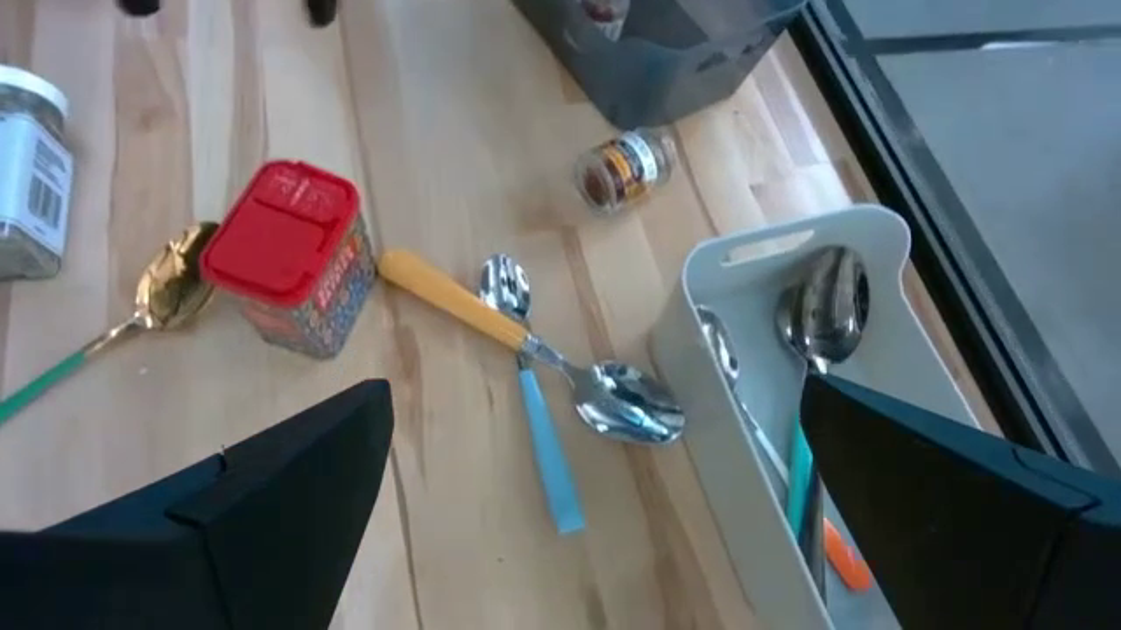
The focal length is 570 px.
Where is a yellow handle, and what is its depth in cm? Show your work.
Position in the image: (407, 270)
Edge pixels: (380, 256), (525, 335)
Span in the image = sqrt((525 - 380)^2 + (335 - 256)^2) = 165 px
True span ≈ 9.3 cm
Depth = focal length * true span / span in the image = 570 * 9.3 / 165 = 32.1 cm
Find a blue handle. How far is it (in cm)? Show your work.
Position in the image: (557, 482)
Edge pixels: (529, 368), (571, 531)
Span in the image = sqrt((571 - 529)^2 + (531 - 368)^2) = 168 px
True span ≈ 8.7 cm
Depth = focal length * true span / span in the image = 570 * 8.7 / 168 = 29.5 cm
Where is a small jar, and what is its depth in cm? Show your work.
Position in the image: (624, 167)
Edge pixels: (614, 141), (642, 197)
Span in the image = sqrt((642 - 614)^2 + (197 - 141)^2) = 63 px
True span ≈ 3.8 cm
Depth = focal length * true span / span in the image = 570 * 3.8 / 63 = 34.4 cm
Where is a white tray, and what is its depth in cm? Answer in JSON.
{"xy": [894, 366], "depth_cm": 32.4}
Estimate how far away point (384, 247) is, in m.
0.336
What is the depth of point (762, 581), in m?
0.266
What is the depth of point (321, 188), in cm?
25.4
